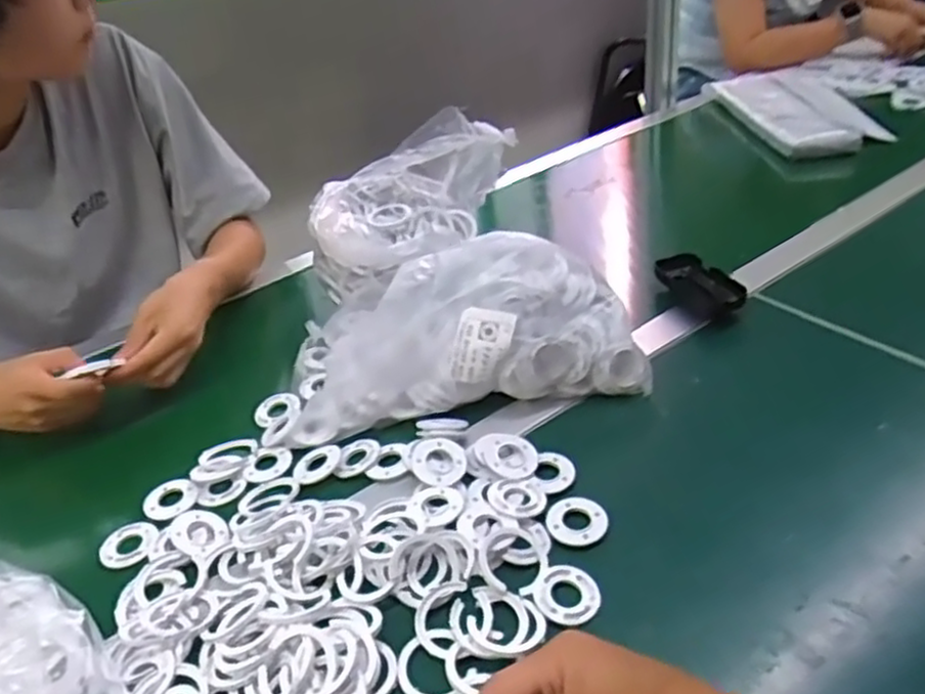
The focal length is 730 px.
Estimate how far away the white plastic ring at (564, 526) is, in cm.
54.4
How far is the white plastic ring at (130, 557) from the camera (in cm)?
58.5
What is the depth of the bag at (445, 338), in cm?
66.5
